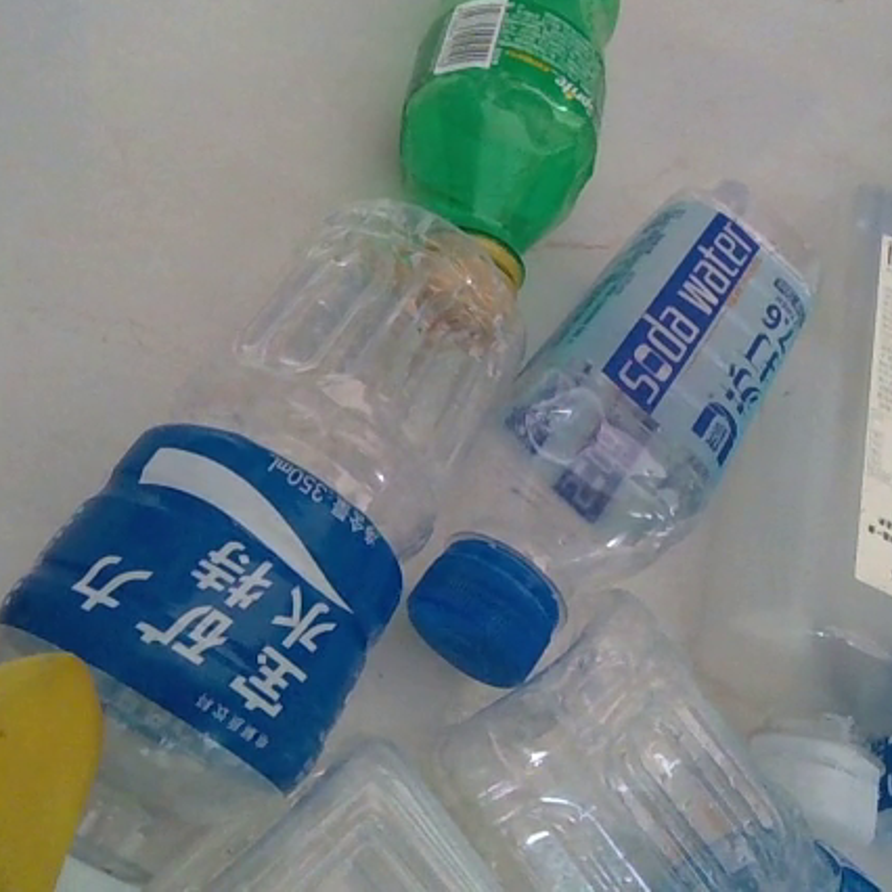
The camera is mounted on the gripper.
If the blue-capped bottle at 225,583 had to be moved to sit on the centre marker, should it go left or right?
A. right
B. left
A
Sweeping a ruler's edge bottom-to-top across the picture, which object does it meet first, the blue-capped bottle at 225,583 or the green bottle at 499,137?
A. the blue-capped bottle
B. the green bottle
A
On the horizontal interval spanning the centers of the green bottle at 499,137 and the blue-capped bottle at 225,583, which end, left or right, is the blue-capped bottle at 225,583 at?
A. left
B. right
A
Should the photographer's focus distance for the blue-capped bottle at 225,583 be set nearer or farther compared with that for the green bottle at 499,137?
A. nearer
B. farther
A
